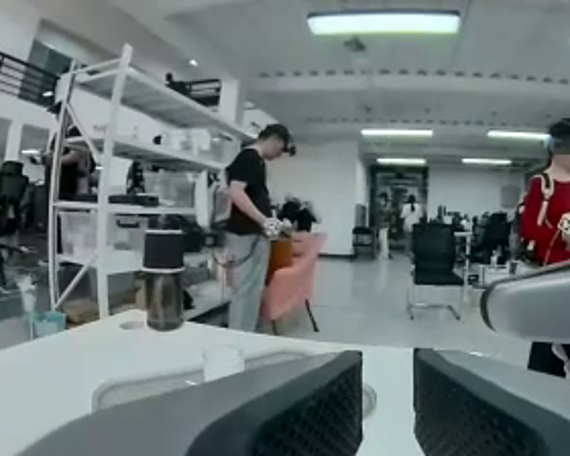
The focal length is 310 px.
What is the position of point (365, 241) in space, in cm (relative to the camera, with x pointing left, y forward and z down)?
(-132.5, 508.1, 23.8)

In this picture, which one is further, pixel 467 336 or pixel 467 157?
pixel 467 157

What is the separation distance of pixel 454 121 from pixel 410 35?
87.67 inches

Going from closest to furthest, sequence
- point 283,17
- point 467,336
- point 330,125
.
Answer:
1. point 467,336
2. point 283,17
3. point 330,125

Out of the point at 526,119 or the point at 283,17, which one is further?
the point at 526,119

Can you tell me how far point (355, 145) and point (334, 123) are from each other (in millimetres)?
518

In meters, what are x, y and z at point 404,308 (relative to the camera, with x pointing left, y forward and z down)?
(-1.282, 3.240, 0.933)

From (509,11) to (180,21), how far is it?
3.12 metres

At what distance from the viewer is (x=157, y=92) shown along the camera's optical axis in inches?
86.80

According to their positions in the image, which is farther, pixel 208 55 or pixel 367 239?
pixel 367 239

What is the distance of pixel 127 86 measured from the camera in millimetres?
2117

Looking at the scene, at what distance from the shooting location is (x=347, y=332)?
2.69 m

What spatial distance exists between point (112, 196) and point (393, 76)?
3326mm

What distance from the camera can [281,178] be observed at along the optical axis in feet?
18.39

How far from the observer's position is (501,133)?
12.660 feet

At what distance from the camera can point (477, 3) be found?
183.4 centimetres

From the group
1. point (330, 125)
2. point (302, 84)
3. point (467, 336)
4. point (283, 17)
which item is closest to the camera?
point (467, 336)

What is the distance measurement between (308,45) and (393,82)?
1.19 m

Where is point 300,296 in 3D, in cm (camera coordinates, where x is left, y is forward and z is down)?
(-11.4, 259.8, 56.7)

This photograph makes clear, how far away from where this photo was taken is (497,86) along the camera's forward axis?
2973 mm

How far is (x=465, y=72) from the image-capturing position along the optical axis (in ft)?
10.01

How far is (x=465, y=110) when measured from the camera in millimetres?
3963

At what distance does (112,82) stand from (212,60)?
1.62 metres
